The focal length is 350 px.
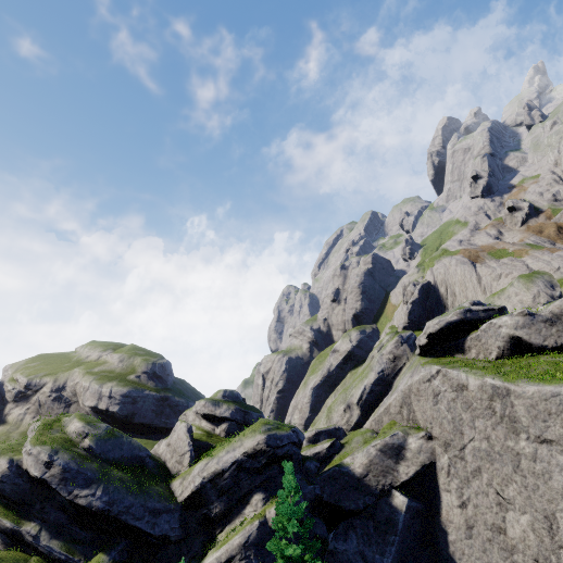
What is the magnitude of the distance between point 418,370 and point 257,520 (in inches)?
806

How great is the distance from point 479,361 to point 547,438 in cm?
970

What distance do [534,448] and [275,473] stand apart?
1976 cm

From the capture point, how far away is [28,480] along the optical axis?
30.8m

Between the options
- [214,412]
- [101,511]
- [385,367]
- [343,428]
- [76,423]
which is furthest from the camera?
[385,367]

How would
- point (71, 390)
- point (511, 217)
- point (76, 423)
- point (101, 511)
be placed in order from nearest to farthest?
point (101, 511) < point (76, 423) < point (71, 390) < point (511, 217)

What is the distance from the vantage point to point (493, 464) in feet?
93.9

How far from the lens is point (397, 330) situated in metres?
56.8

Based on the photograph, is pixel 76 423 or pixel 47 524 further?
pixel 76 423

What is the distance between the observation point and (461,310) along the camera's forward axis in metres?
37.3

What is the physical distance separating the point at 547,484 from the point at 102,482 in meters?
33.2

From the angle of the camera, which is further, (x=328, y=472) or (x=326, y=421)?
(x=326, y=421)

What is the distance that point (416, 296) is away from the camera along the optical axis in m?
60.9

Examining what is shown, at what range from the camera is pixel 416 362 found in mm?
40703

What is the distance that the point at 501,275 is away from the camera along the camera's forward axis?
5473 cm

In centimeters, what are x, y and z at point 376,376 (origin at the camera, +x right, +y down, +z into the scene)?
(1311, 1279, 4906)

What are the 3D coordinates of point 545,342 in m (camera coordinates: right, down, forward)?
(24.03, 5.41, 32.28)

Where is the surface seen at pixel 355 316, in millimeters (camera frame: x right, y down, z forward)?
(16666, 7459, 78513)

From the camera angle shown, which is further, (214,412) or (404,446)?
(214,412)

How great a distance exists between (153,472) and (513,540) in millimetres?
29878

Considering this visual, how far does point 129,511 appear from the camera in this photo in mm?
29362

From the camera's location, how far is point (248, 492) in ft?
101

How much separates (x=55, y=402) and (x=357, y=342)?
2098 inches
